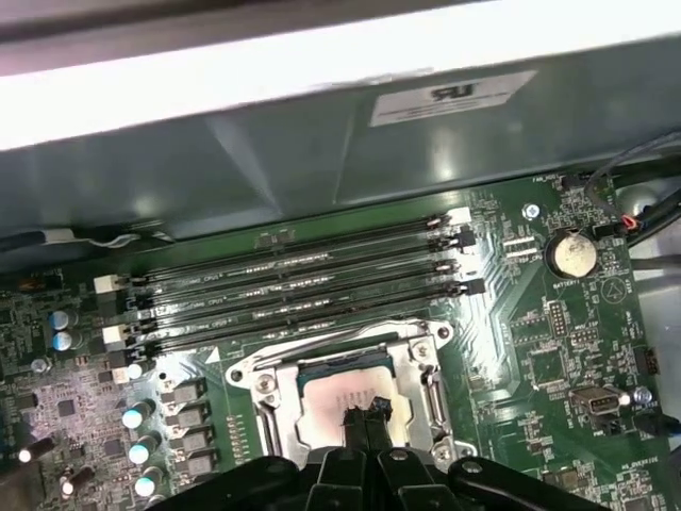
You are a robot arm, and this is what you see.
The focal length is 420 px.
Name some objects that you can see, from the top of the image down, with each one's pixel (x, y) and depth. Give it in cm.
- black cable: [590, 190], 18.5 cm
- silver screw: [531, 211], 19.8 cm
- cylindrical capacitor: [60, 319], 17.8 cm
- cylindrical capacitor: [63, 341], 17.7 cm
- silver screw: [420, 350], 18.8 cm
- green motherboard: [129, 361], 17.1 cm
- silver screw: [39, 366], 18.3 cm
- cylindrical capacitor: [136, 369], 17.9 cm
- silver screw: [266, 384], 18.4 cm
- metal CPU socket bracket: [299, 390], 18.4 cm
- silver screw: [642, 395], 19.7 cm
- cylindrical capacitor: [139, 412], 17.9 cm
- cylindrical capacitor: [39, 448], 17.7 cm
- cylindrical capacitor: [140, 451], 17.7 cm
- silver screw: [443, 452], 18.8 cm
- silver screw: [469, 466], 10.8 cm
- cylindrical capacitor: [81, 478], 17.7 cm
- cylindrical capacitor: [149, 481], 17.7 cm

